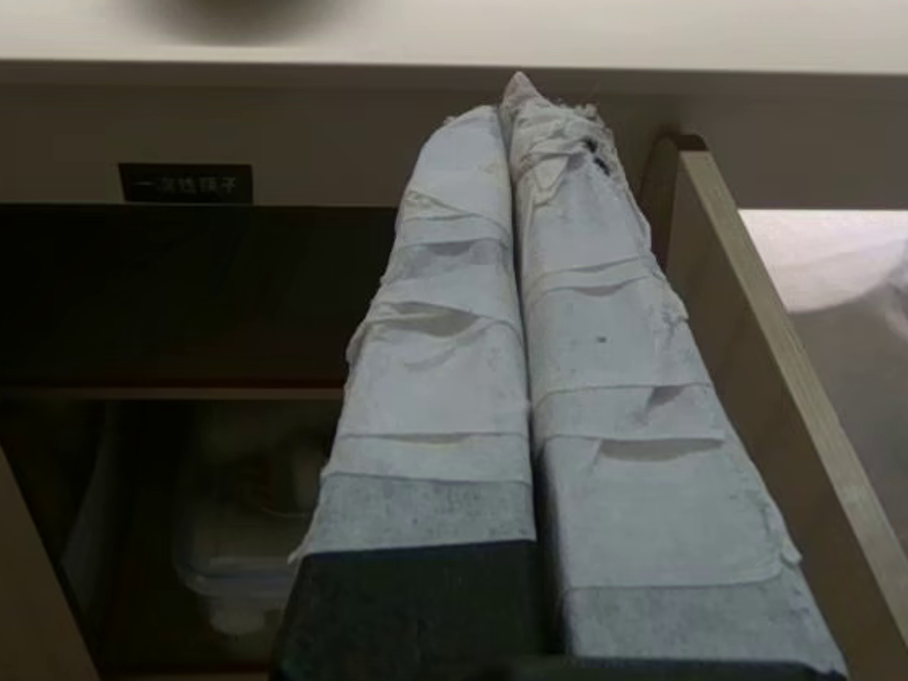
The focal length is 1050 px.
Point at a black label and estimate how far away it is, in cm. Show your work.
Position in the image: (153, 181)
Endpoints: (122, 184), (252, 184)
Size in pixels = 252 − 122 = 130 px
Physical size ≈ 6.9 cm
Depth = focal length × physical size ÷ size in pixels = 1050 × 6.9 ÷ 130 = 55.7 cm
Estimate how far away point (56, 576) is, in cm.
84.1
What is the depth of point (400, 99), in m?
0.504
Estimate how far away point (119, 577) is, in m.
1.144
